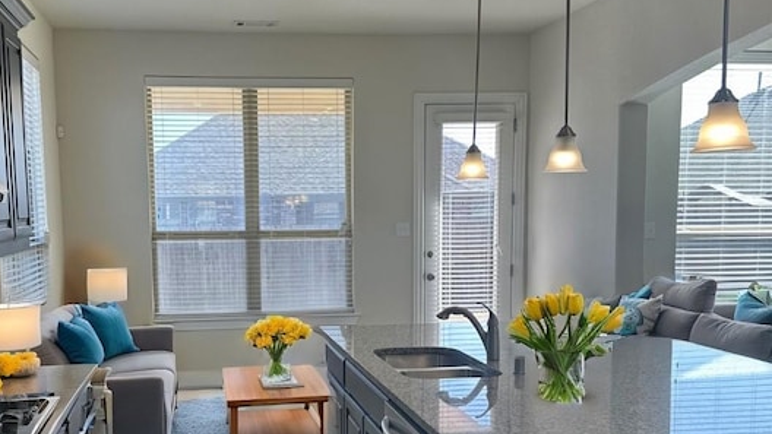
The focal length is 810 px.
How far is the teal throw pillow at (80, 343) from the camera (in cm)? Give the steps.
Opposite edges: (79, 315), (79, 364)
Actual size ~ 28.8 cm
Apparent size = 364 - 315 = 49 px
Depth = focal length * actual size / apparent size = 810 * 28.8 / 49 = 476.1 cm
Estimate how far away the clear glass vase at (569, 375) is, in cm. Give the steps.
Opposite edges: (539, 380), (584, 380)
Actual size ~ 13.9 cm
Apparent size = 584 - 539 = 45 px
Depth = focal length * actual size / apparent size = 810 * 13.9 / 45 = 250.2 cm
